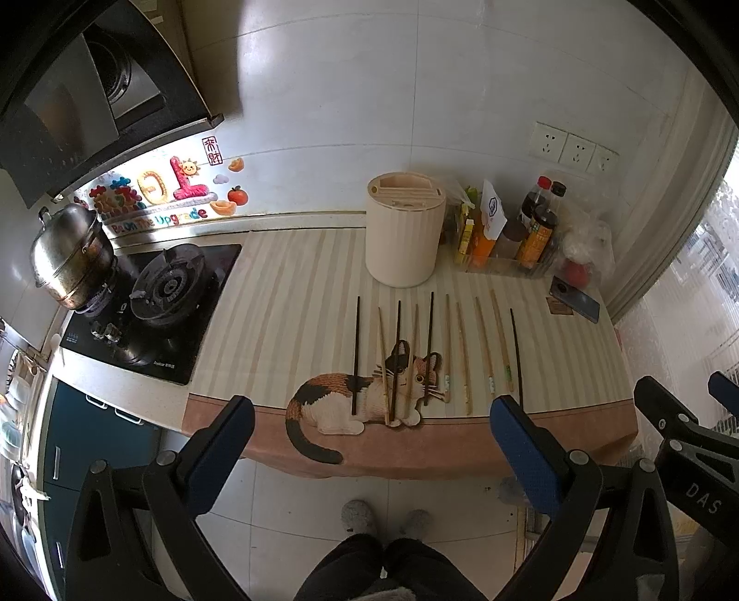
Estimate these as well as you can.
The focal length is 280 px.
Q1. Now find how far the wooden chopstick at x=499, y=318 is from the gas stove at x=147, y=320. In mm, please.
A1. around 718 millimeters

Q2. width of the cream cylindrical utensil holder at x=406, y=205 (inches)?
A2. around 4.9 inches

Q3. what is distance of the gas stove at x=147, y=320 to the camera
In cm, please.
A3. around 45.1 centimeters

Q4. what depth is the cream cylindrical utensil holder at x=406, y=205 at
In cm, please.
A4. around 40.4 centimeters

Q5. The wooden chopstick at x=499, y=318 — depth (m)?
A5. around 0.503 meters

